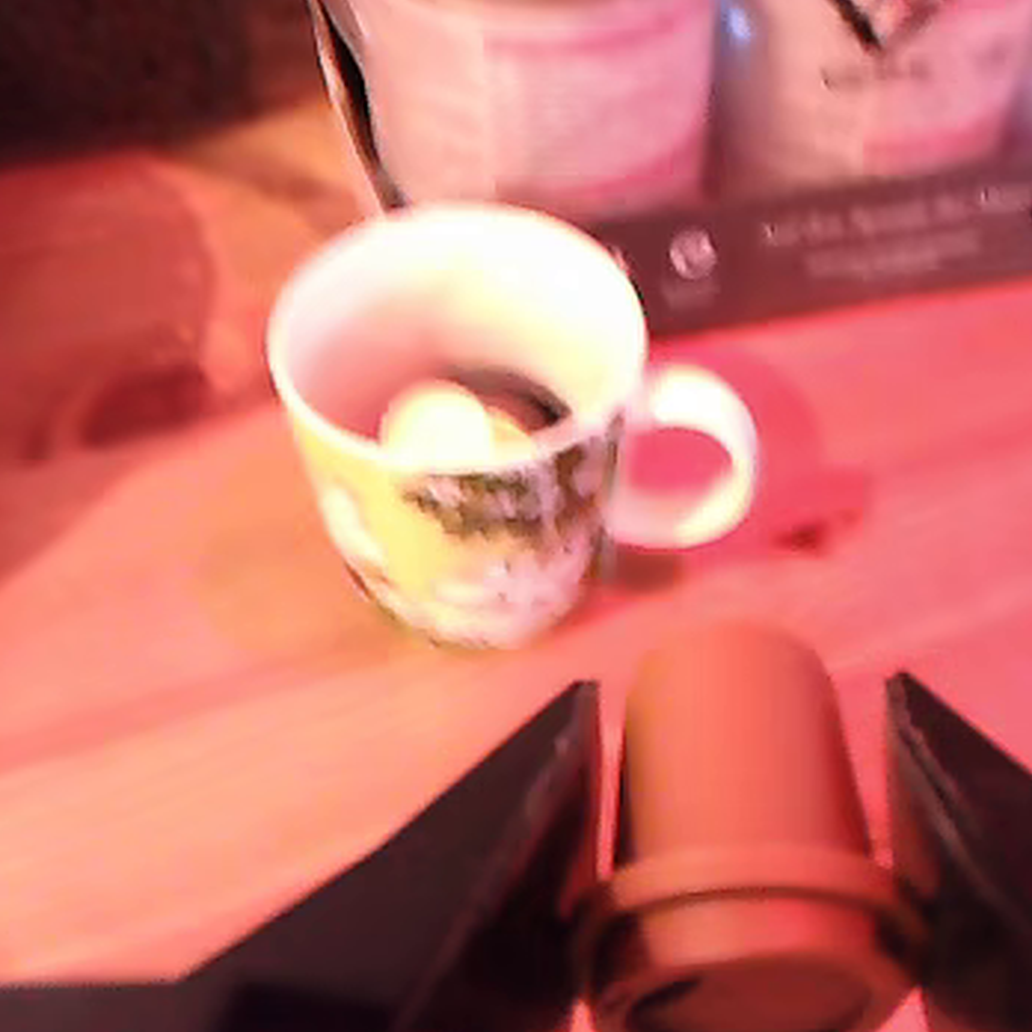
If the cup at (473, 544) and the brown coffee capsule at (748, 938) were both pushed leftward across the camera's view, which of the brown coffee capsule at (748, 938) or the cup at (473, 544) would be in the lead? the cup
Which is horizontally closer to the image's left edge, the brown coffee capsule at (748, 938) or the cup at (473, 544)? the cup
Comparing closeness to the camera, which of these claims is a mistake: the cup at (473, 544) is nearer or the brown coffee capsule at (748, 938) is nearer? the cup is nearer
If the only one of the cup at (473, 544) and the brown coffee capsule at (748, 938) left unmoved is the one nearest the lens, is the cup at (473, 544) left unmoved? no
